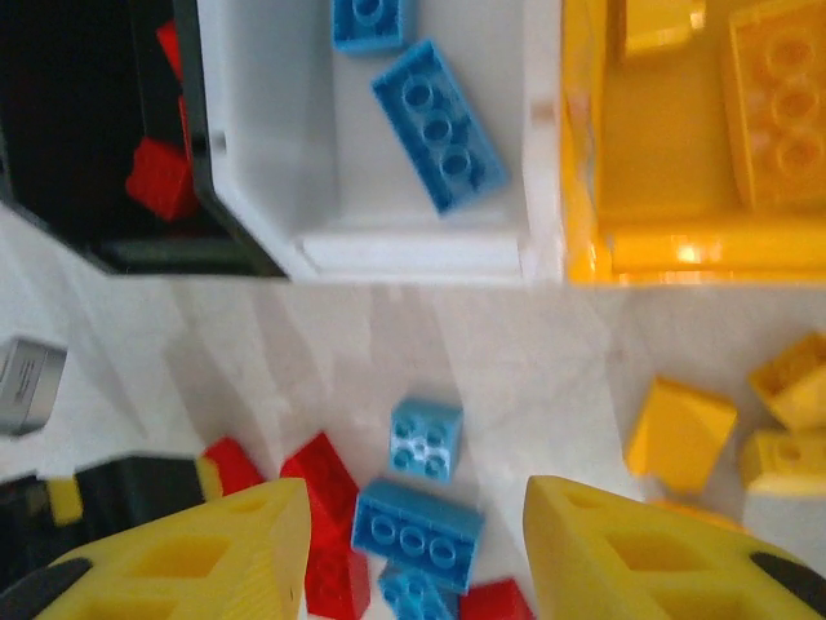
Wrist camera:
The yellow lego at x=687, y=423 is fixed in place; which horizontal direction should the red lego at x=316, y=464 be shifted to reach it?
Right.
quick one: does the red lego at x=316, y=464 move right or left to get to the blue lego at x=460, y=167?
Right.
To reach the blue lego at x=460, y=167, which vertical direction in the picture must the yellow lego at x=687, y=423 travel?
Up.
